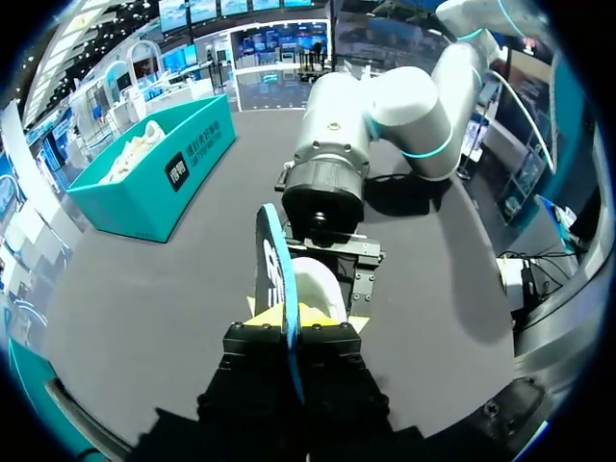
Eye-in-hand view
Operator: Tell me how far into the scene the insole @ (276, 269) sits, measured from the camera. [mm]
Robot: 122 millimetres
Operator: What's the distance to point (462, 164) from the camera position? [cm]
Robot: 169.4 centimetres
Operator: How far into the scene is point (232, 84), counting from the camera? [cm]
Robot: 415.4 centimetres
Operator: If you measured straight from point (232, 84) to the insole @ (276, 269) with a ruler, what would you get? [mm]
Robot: 5882 millimetres
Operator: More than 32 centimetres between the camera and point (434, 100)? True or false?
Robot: False
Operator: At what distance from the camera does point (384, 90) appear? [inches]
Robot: 7.6 inches
